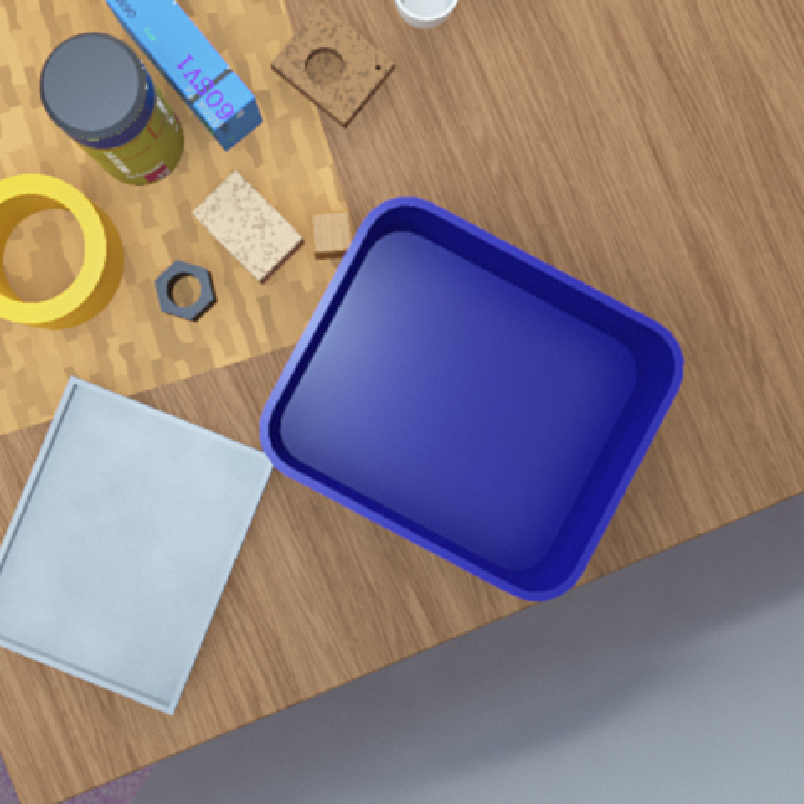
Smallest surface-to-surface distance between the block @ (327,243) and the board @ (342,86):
2.6 inches
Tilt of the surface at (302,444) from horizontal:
0°
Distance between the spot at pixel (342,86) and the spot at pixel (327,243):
4.7 inches
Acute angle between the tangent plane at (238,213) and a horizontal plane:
0°
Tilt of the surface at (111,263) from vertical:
1°
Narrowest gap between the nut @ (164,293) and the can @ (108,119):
2.5 inches
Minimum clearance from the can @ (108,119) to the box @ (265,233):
1.4 inches
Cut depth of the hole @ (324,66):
0.4 inches
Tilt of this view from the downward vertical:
2°
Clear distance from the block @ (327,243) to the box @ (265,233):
0.3 inches
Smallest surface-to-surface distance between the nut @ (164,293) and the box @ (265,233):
0.8 inches
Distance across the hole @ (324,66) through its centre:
1.1 inches
